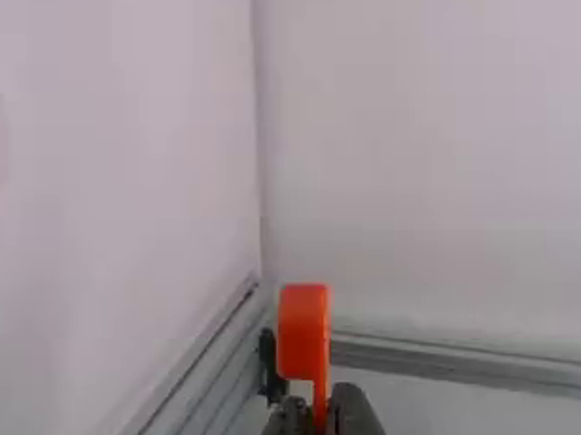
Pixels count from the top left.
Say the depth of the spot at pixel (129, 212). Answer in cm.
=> roughly 68 cm
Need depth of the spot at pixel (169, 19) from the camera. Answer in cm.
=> roughly 71 cm
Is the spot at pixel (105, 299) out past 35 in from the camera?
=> nope
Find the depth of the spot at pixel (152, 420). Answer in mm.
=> roughly 730 mm
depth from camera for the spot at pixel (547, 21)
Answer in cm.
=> roughly 82 cm
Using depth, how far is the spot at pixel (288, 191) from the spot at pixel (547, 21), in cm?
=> roughly 40 cm
